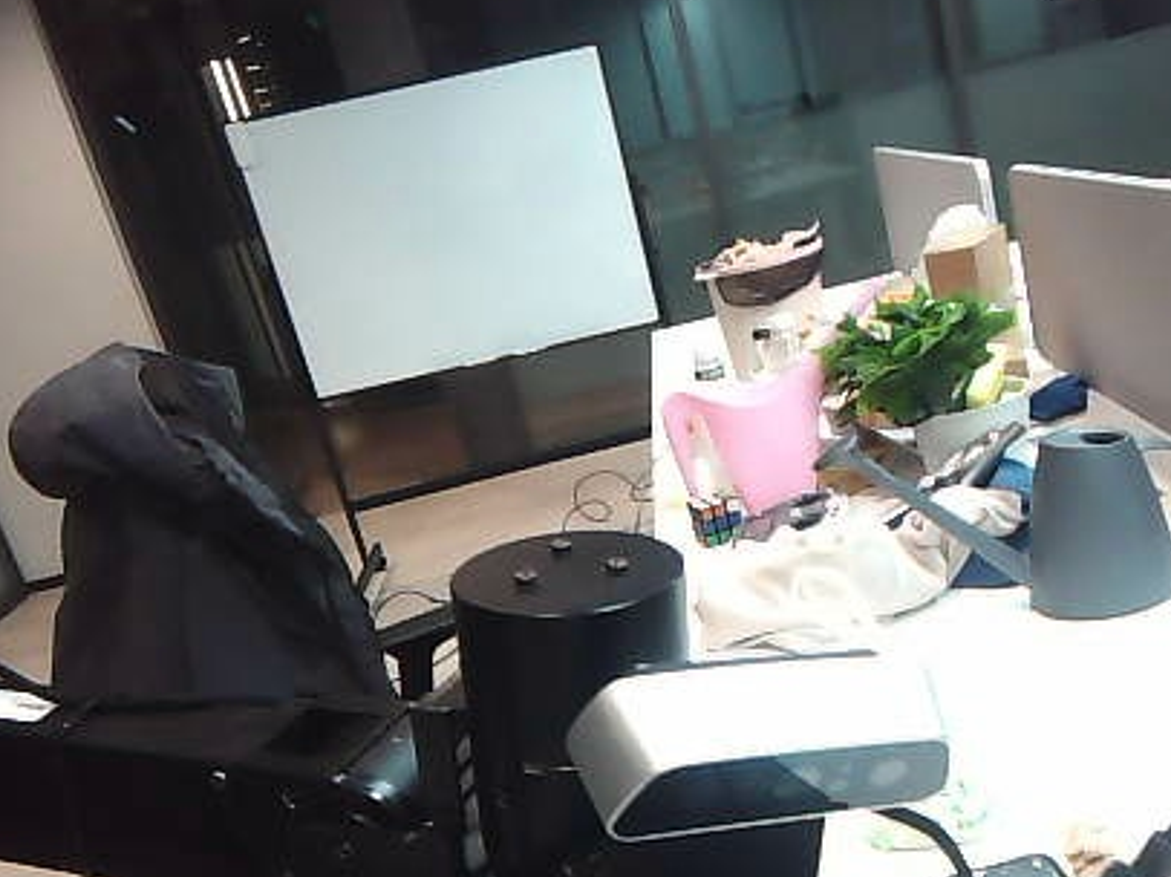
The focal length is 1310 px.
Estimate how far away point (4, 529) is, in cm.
545.8
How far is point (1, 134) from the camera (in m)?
5.036
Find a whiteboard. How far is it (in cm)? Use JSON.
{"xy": [451, 226], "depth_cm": 432.5}
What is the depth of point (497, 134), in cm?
425.6
